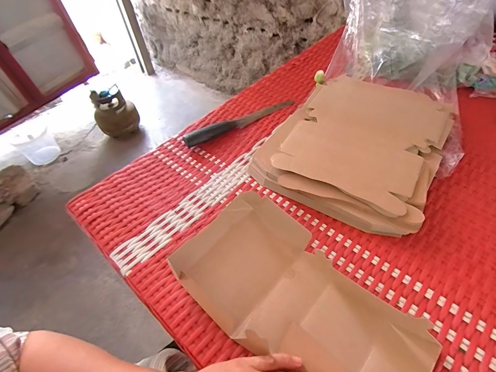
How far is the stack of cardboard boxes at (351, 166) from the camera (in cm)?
47.0
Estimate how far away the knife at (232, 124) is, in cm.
53.3
